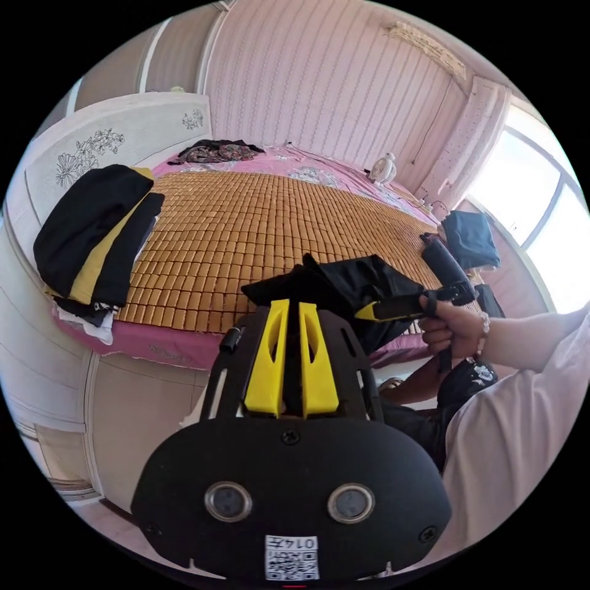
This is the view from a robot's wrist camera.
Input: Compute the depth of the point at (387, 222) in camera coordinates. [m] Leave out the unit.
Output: 0.694
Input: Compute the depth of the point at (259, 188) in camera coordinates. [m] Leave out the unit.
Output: 0.594
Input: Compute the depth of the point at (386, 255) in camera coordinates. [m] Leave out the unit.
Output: 0.519
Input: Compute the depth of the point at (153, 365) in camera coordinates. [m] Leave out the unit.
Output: 0.575
